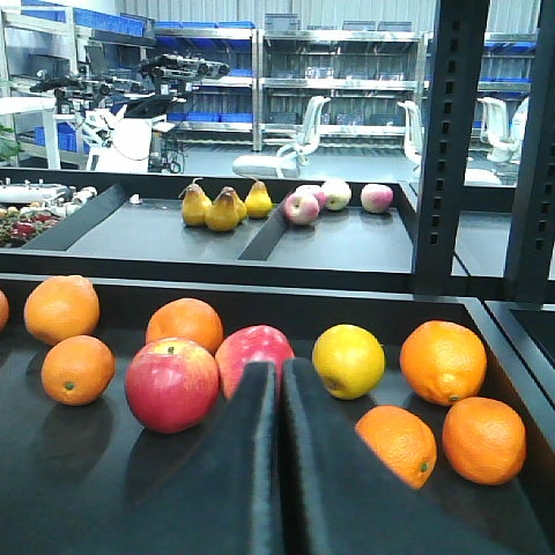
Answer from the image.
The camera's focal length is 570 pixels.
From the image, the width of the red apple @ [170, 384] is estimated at 3.6 inches.
